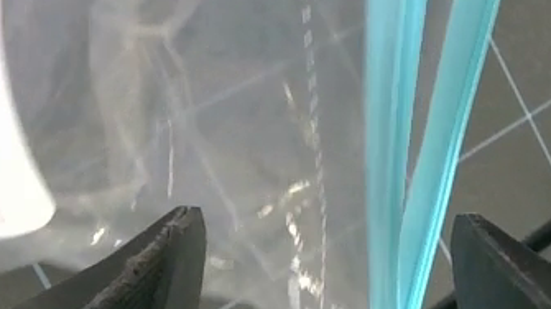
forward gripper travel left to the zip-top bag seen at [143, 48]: 19.6 centimeters
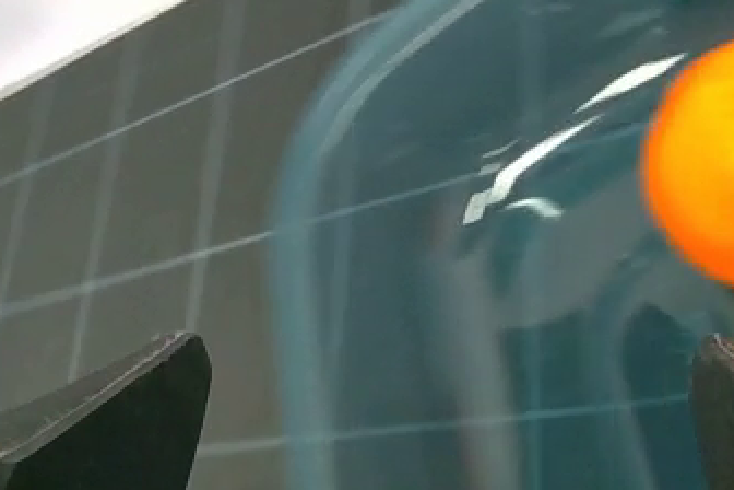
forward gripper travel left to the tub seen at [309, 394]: 6.7 centimeters
